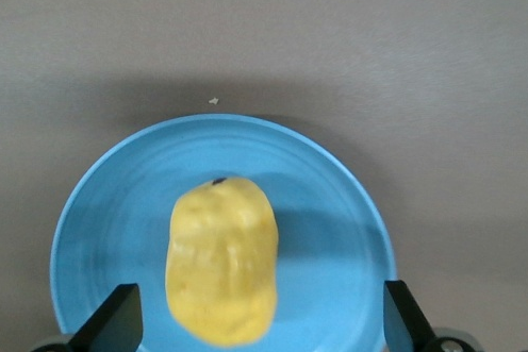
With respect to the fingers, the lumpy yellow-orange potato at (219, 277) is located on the left.
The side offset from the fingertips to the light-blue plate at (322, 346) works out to 1.2 inches to the right.
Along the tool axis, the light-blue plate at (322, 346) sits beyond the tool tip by 3.1 inches.
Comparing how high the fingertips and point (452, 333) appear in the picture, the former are higher.
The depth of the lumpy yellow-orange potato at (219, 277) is 7.8 inches.
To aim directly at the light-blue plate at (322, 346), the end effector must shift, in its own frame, down.
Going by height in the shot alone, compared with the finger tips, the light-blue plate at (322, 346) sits lower.
